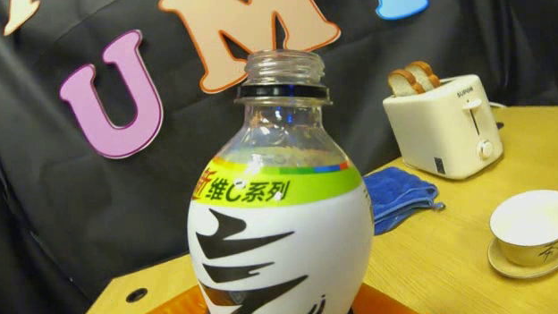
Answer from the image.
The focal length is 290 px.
Find the distance between pixel (159, 152) and the camera. (Unit: cm)
Roughly 66.5 centimeters.
Need to know if pixel (248, 12) is further from the camera than pixel (298, 237). Reply YES or NO.
YES.
pixel (236, 222) vs pixel (175, 140), which is further away
Pixel (175, 140).
distance pixel (385, 187) and pixel (298, 237)
(Unit: cm)
Roughly 44.1 centimeters.
What depth does the camera see pixel (494, 101) at? (Unit: cm)
Roughly 64.9 centimeters.
Tell me how far it is between pixel (175, 140) and pixel (236, 222). (Unit: cm)
Roughly 63.5 centimeters.
